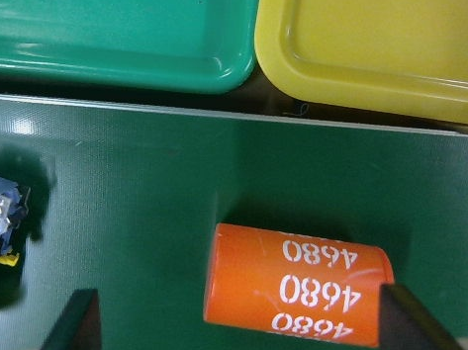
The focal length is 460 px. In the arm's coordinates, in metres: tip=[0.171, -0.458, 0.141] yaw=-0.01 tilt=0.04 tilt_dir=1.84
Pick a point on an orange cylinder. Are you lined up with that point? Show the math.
Orange cylinder: pixel (275, 283)
Going straight down, the gripper lands at: (229, 250)
Gap right in the image ≈ 0.020 m
Gap up in the image ≈ -0.013 m
Image right, in the arm's axes = (cos(yaw), sin(yaw)) = (cos(-0.01), sin(-0.01)) = (1.000, -0.010)
Image up, in the arm's axes = (-sin(yaw), cos(yaw)) = (0.010, 1.000)
Move = gap right · image right + gap up · image up = 0.020 · (1.000, -0.010) + (-0.013) · (0.010, 1.000) = (0.020, -0.013) m
Target = tip + move = (0.171, -0.458) + (0.020, -0.013) = (0.191, -0.471) m
Distance to move = √(0.020² + (-0.013)²) = 0.024 m
Lined up (within 0.02 m)? 0.024 ≥ 0.02, so no
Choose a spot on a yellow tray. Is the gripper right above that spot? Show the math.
Yellow tray: pixel (388, 12)
Going straight down, the gripper lands at: (229, 250)
Gap right in the image ≈ 0.106 m
Gap up in the image ≈ 0.120 m
Image right, in the arm's axes = (cos(yaw), sin(yaw)) = (cos(-0.01), sin(-0.01)) = (1.000, -0.010)
Image up, in the arm's axes = (-sin(yaw), cos(yaw)) = (0.010, 1.000)
Move = gap right · image right + gap up · image up = 0.106 · (1.000, -0.010) + 0.120 · (0.010, 1.000) = (0.107, 0.119) m
Target = tip + move = (0.171, -0.458) + (0.107, 0.119) = (0.278, -0.339) m
Distance to move = √(0.107² + 0.119²) = 0.160 m
Lined up (within 0.02 m)? 0.160 ≥ 0.02, so no
